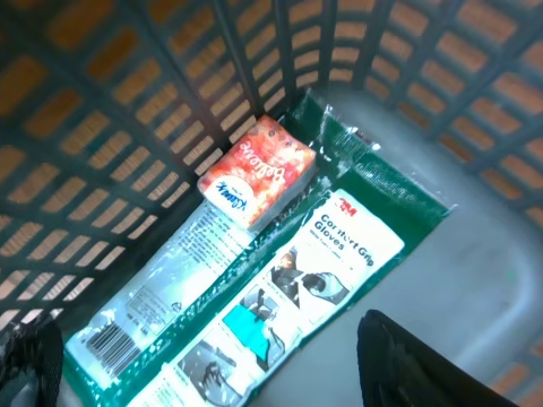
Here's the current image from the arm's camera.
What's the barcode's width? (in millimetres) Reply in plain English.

Something like 30mm.

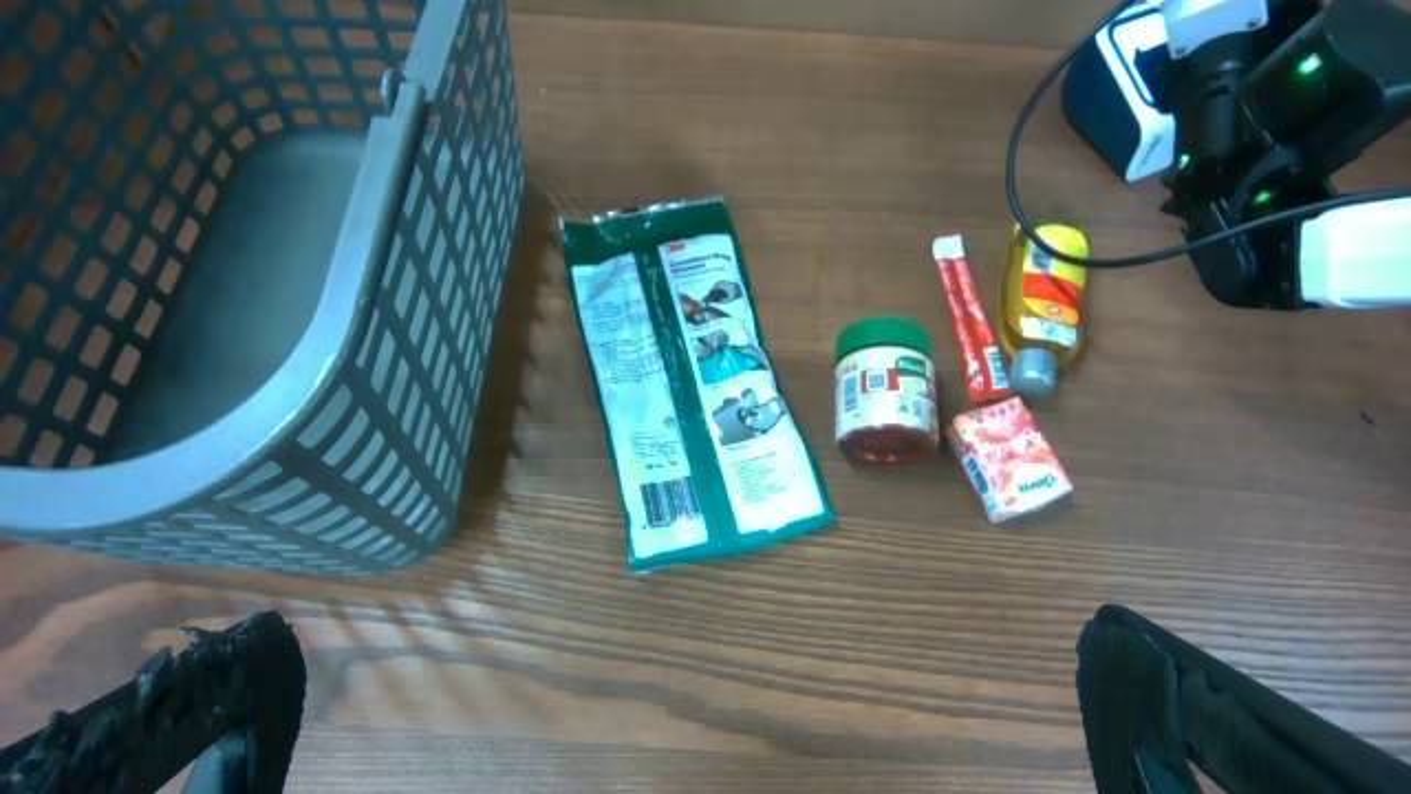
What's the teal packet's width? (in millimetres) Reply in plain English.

Something like 123mm.

